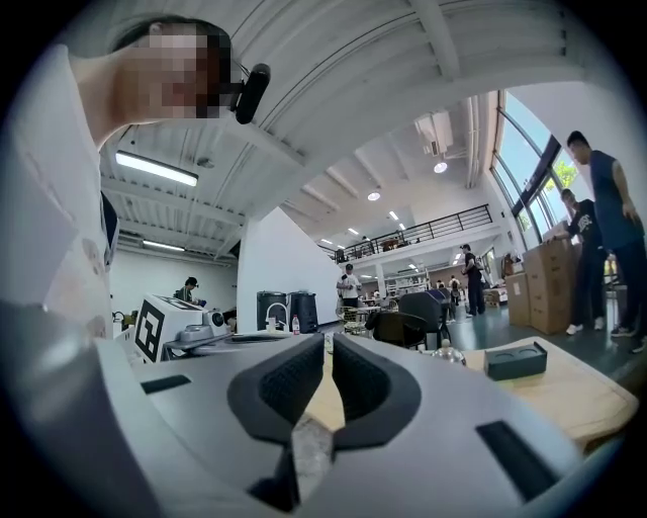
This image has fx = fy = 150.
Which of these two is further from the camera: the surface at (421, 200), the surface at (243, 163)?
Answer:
surface at (421, 200)
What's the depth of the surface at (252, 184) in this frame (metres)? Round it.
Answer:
2.0
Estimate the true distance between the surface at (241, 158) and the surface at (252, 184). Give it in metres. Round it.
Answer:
0.5
